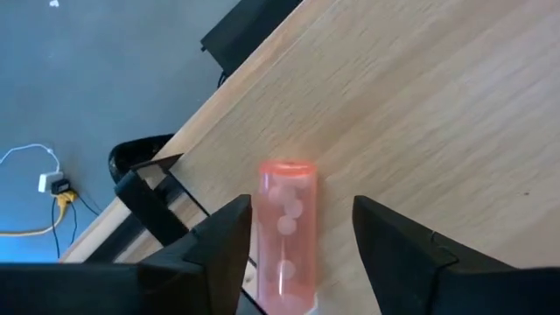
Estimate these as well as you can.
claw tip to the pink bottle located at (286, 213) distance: 8 millimetres
